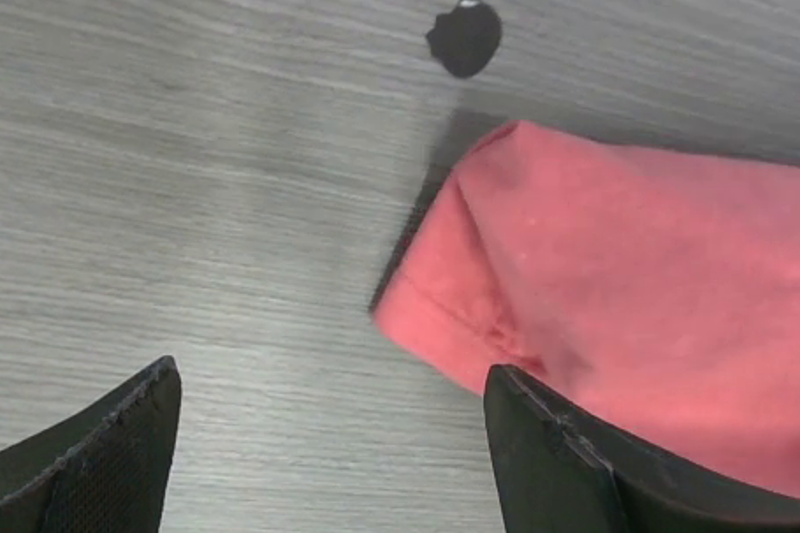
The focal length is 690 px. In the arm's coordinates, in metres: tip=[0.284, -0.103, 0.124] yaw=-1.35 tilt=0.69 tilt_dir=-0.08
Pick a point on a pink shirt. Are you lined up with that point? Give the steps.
Pink shirt: pixel (716, 305)
Spot straight below the gripper: (268, 278)
Error right in the picture ≈ 0.167 m
Error up in the picture ≈ -0.011 m
Picture right, in the arm's axes = (cos(yaw), sin(yaw)) = (cos(-1.35), sin(-1.35)) = (0.219, -0.976)
Picture up, in the arm's axes = (-sin(yaw), cos(yaw)) = (0.976, 0.219)
Move = error right * picture right + error up * picture up = 0.167 * (0.219, -0.976) + (-0.011) * (0.976, 0.219) = (0.026, -0.165) m
Goal = tip + move = (0.284, -0.103) + (0.026, -0.165) = (0.310, -0.268) m
Length of the move = sqrt(0.026^2 + (-0.165)^2) = 0.167 m
Lined up (within 0.02 m)? 0.167 >= 0.02, so no
